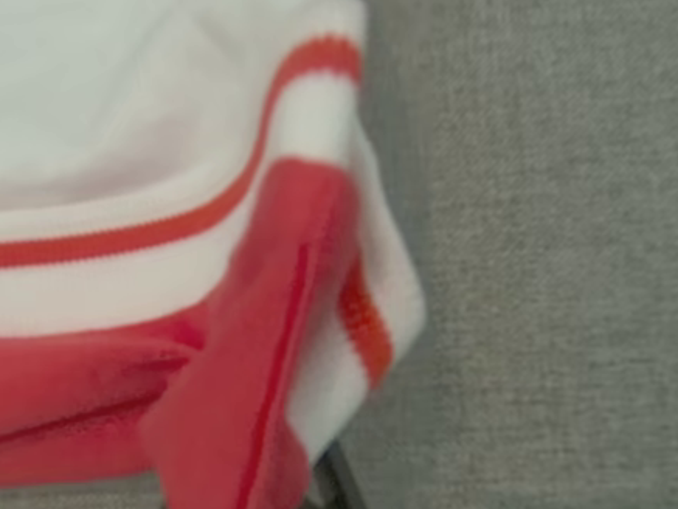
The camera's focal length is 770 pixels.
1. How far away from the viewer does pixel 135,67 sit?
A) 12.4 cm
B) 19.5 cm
A
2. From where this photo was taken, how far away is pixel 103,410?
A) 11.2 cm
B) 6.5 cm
A
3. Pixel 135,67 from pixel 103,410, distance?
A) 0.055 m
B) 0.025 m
A
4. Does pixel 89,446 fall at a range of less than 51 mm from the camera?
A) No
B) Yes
A
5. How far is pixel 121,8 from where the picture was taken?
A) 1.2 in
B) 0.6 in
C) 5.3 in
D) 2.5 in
C
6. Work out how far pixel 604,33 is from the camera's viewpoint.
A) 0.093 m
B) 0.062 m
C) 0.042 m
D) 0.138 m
D
